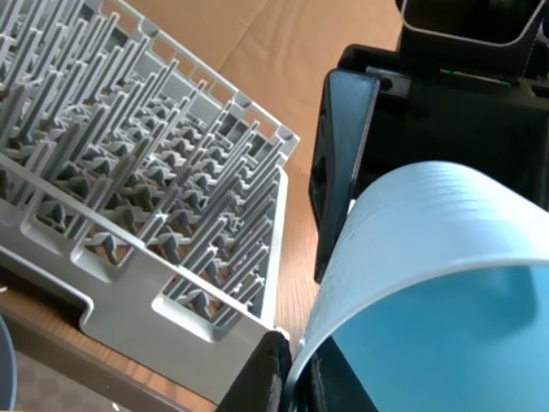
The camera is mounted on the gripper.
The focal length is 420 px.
* **farther one between point 182,390 and point 175,47:** Point 175,47.
* **point 393,31 camera distance:** 832 mm.
* **point 306,377 camera depth:** 77 mm.
* **camera-to-point 3,308 distance:** 314 mm.
* **point 38,311 distance from lens:** 336 mm.
* **point 441,252 camera depth:** 66 mm.
* **3D dist point 38,311 to point 3,308:** 26 mm.
